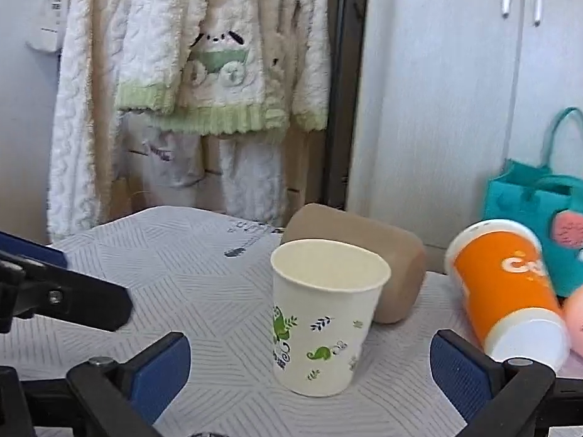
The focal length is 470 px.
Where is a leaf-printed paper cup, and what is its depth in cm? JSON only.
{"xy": [328, 284], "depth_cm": 26.6}
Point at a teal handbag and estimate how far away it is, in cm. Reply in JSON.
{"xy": [580, 222], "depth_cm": 73.2}
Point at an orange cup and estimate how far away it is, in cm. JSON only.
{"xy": [496, 262], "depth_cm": 34.1}
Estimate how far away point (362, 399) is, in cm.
27.4
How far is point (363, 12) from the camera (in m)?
1.267
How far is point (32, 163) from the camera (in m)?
1.355
